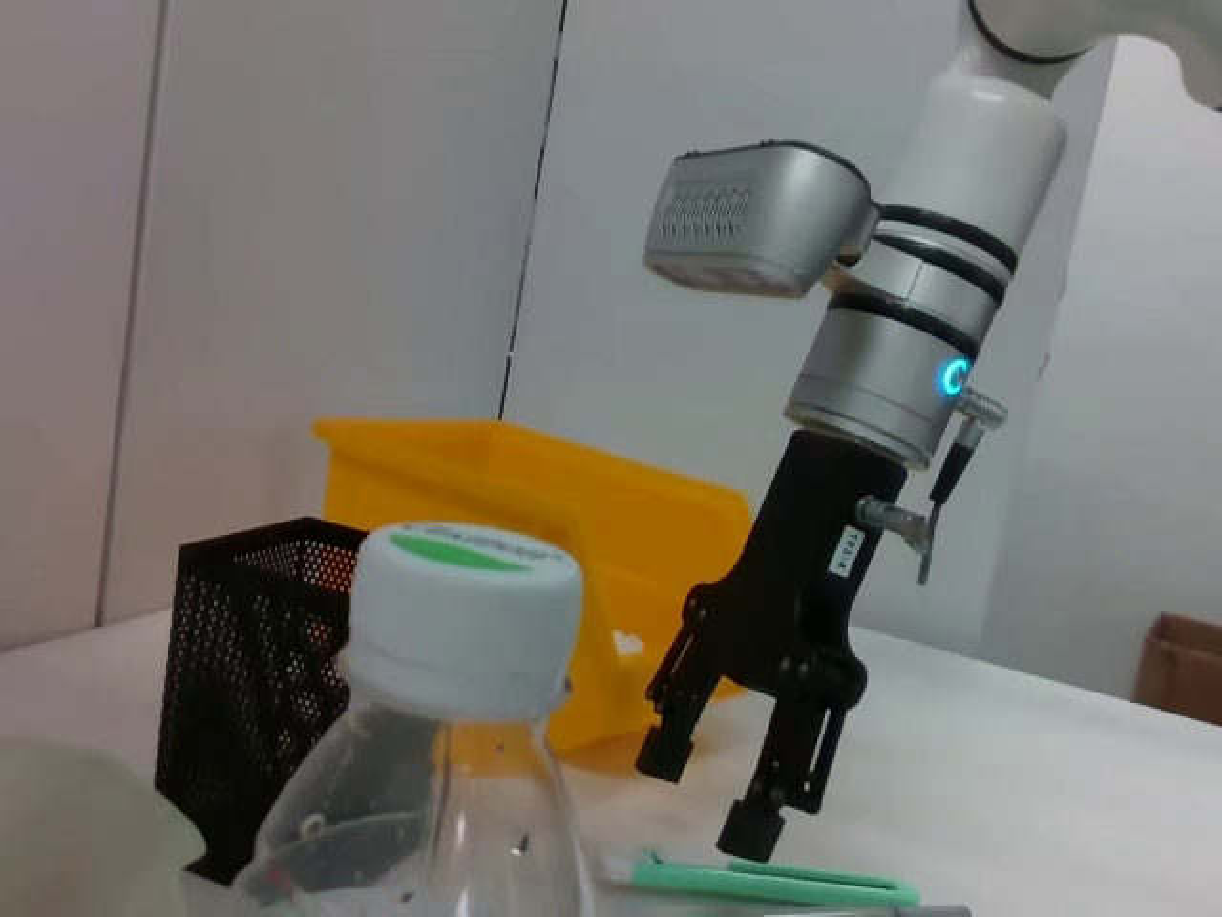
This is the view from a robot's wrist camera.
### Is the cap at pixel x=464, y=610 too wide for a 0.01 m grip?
yes

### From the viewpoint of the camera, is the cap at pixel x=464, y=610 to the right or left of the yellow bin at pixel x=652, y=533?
left

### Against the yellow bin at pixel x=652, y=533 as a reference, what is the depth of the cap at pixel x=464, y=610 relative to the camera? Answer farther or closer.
closer

